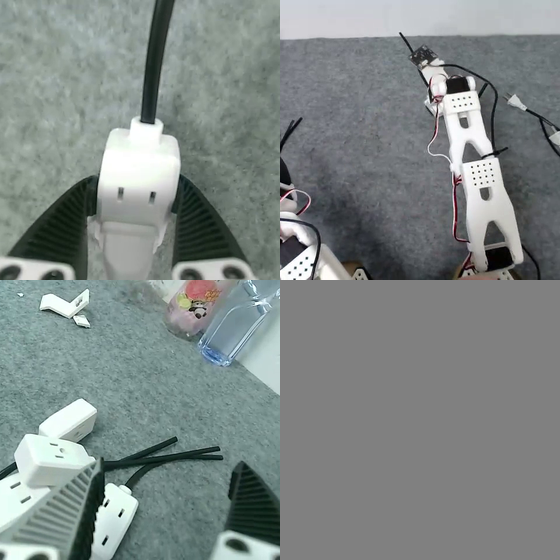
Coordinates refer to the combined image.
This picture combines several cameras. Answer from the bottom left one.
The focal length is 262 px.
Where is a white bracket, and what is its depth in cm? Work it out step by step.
Position in the image: (66, 303)
Edges: (39, 308), (88, 302)
Size in pixels = √((88 − 39)² + (308 − 302)²) = 49 px
Physical size ≈ 5.2 cm
Depth = focal length × physical size / size in pixels = 262 × 5.2 / 49 = 27.8 cm
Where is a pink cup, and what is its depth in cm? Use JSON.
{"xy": [196, 297], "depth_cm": 31.3}
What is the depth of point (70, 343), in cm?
25.8
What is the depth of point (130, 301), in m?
0.35
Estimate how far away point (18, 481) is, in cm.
15.0
